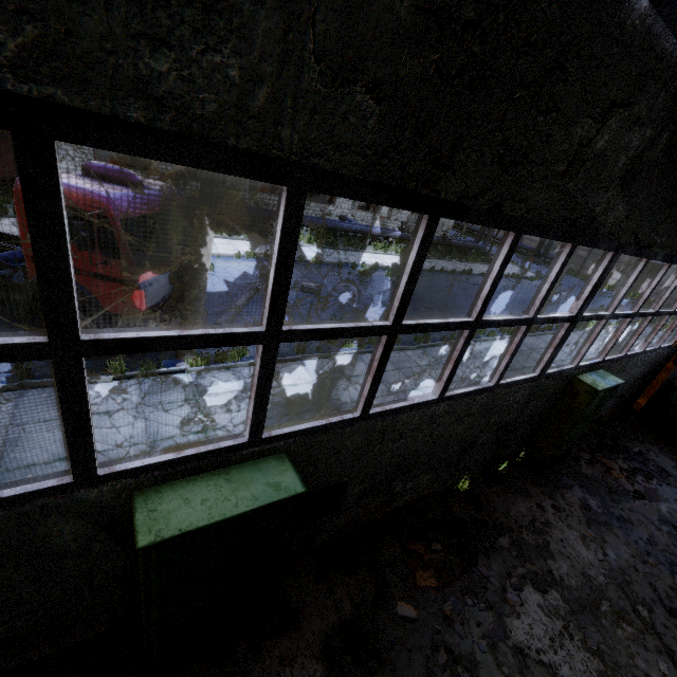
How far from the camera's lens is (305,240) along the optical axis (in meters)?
21.9

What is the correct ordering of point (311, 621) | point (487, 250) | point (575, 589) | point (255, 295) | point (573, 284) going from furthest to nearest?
point (487, 250)
point (573, 284)
point (255, 295)
point (575, 589)
point (311, 621)

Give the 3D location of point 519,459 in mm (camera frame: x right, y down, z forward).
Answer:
(4271, 2851, 7969)

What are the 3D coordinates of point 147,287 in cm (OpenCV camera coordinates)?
(-383, -103, 680)

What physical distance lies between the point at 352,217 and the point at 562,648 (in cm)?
2918

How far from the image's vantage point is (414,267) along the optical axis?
3086mm

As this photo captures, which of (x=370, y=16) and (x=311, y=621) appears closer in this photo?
(x=370, y=16)

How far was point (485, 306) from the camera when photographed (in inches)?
158

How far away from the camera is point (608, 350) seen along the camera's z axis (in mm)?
7414

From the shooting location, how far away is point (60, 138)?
60.4 inches

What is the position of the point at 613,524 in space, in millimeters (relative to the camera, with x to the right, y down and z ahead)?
(5711, 3863, 7043)

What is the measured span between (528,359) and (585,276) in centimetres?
3448

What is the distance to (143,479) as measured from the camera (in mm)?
2732

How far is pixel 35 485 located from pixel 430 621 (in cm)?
500

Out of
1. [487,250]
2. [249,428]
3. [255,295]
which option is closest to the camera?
[249,428]

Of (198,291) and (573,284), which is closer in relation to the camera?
(198,291)

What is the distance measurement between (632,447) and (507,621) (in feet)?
25.7

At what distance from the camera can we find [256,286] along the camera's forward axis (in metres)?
13.1

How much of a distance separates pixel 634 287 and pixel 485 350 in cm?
3638

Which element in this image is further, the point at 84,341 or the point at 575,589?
the point at 575,589

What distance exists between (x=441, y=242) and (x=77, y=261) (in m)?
28.8

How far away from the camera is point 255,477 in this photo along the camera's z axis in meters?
3.11

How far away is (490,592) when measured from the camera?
17.1ft
